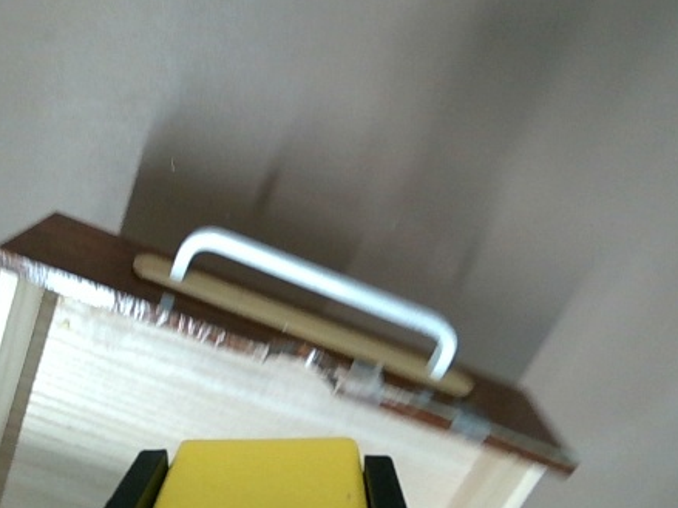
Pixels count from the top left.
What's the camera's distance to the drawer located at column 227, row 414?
Estimated at 0.39 metres.
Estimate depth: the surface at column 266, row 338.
Roughly 0.31 metres from the viewpoint.
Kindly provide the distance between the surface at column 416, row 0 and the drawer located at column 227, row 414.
Close to 0.30 metres.
